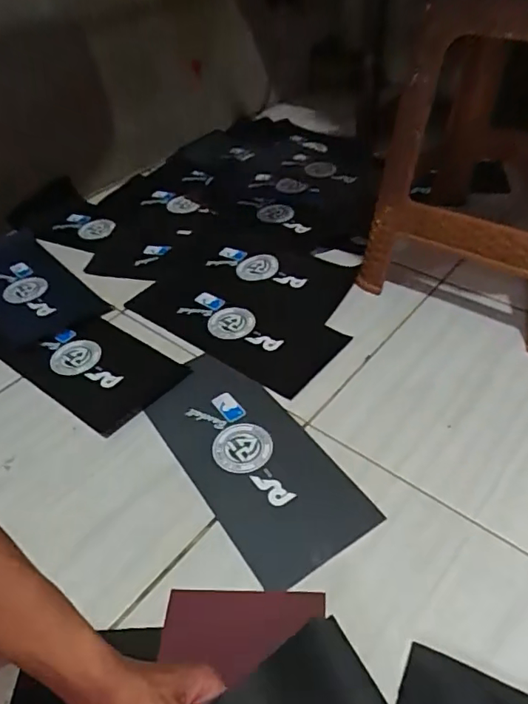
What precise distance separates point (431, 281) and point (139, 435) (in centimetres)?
54.0

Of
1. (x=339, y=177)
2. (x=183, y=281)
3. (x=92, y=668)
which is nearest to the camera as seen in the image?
(x=92, y=668)

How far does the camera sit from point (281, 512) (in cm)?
61.9

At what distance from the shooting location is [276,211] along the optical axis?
3.506ft

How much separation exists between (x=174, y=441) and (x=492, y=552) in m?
0.400

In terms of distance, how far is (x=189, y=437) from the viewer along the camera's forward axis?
70.1 cm

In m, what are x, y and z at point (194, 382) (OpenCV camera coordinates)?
(-0.103, 0.046, 0.778)

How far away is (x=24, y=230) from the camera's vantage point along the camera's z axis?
3.712ft

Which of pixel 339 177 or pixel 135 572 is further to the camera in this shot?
pixel 339 177

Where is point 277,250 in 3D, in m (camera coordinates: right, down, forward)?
(0.025, -0.189, 0.973)

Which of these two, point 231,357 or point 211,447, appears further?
point 231,357

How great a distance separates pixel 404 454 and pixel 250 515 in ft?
0.674

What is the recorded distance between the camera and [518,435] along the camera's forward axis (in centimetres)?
65.9

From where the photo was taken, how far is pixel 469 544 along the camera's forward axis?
1.888ft

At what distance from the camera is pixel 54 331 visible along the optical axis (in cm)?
86.7

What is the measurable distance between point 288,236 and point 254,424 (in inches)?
18.12

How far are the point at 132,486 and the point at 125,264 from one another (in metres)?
0.506

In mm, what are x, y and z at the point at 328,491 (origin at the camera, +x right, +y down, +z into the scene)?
(78, 168, 631)

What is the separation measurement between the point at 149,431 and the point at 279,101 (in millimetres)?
1082

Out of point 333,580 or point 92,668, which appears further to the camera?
point 333,580

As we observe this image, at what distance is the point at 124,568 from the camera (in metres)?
0.584

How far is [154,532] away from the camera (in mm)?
612

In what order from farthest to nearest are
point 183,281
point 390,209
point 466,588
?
point 183,281
point 390,209
point 466,588
